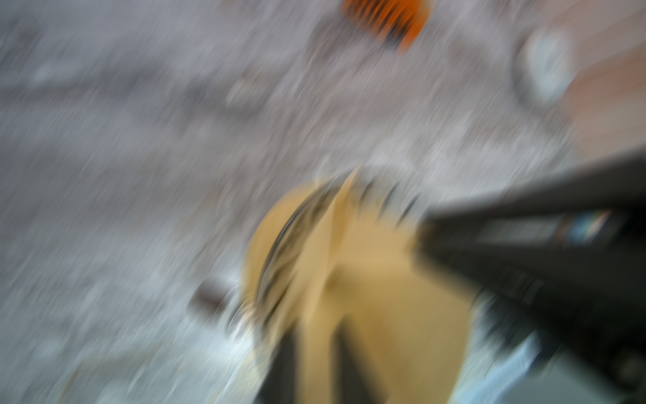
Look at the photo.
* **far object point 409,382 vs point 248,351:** point 248,351
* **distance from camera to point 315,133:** 29 cm
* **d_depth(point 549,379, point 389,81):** 6 cm
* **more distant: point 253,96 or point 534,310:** point 253,96
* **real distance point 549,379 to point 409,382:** 49 cm
